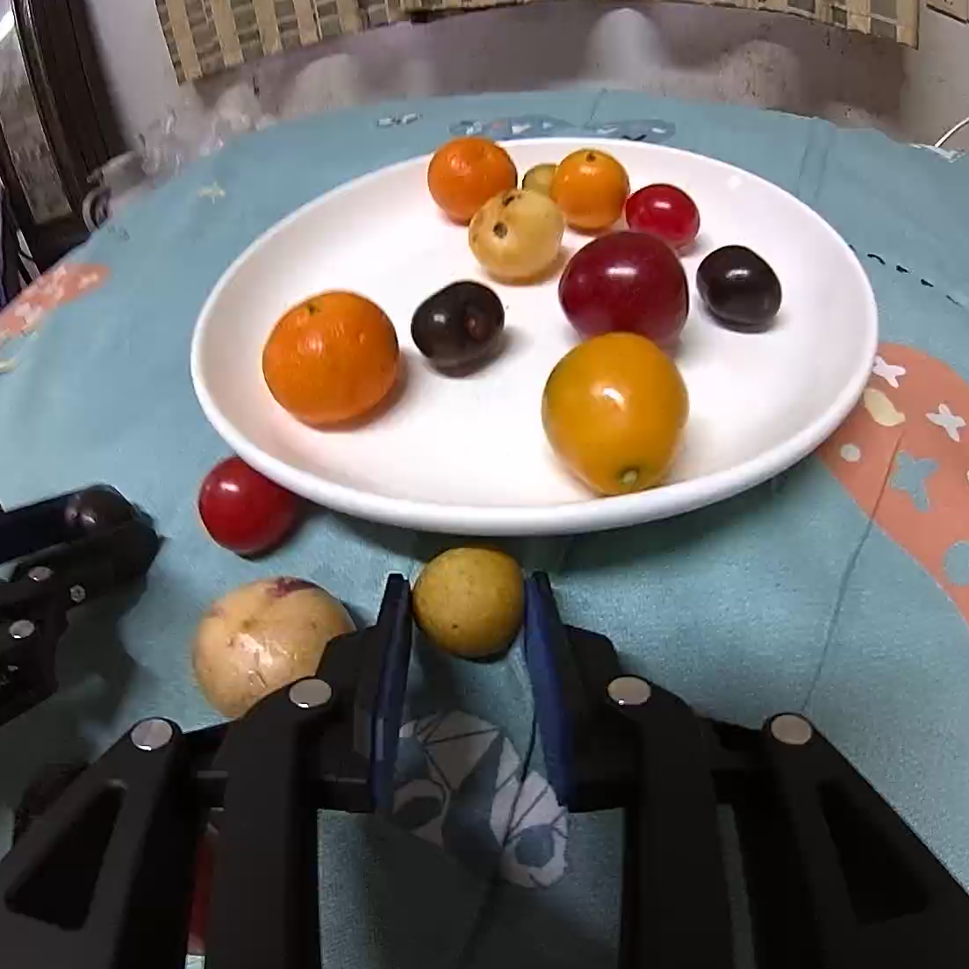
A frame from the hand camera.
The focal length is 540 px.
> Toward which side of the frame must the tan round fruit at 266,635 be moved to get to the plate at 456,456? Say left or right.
right
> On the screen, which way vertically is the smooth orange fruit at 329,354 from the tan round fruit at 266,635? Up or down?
up
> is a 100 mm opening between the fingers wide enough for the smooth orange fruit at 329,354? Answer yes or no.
yes
